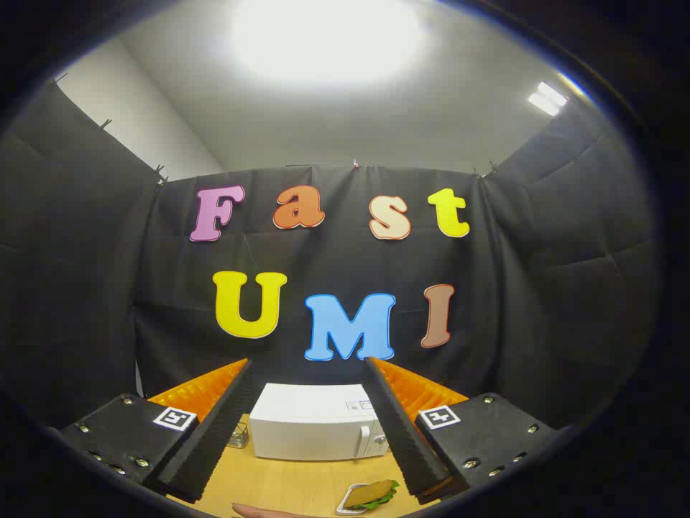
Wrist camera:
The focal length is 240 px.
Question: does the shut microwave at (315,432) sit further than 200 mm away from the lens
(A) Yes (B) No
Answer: A

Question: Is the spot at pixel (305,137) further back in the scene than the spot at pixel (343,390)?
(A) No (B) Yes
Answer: B

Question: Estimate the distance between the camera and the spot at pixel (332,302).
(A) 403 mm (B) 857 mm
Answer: B

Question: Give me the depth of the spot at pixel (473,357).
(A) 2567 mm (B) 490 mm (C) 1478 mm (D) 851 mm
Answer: D

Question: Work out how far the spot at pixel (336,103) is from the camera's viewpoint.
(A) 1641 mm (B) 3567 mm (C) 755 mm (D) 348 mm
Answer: A

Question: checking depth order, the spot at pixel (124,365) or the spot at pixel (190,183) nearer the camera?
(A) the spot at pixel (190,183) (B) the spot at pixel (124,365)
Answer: B

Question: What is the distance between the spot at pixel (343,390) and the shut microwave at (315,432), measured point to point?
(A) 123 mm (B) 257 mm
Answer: B

